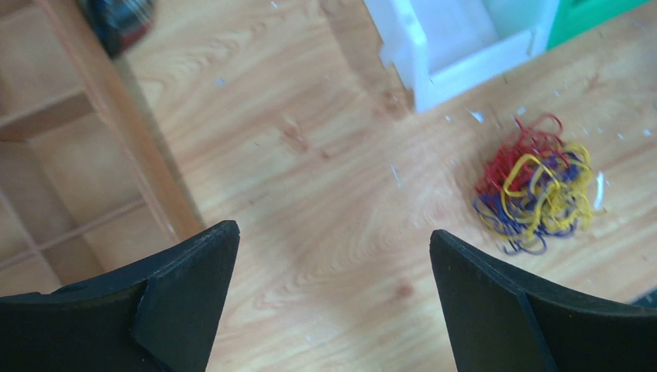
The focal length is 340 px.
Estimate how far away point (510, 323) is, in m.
0.08
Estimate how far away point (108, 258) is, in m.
0.28
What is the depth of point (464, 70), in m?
0.26
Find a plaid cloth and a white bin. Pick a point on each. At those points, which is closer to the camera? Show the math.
Plaid cloth: pixel (119, 18), depth ≈ 26.0 cm
White bin: pixel (457, 42), depth ≈ 30.1 cm
Depths: 26.0 < 30.1
Closer: plaid cloth
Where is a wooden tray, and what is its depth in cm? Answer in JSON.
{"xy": [58, 177], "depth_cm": 26.7}
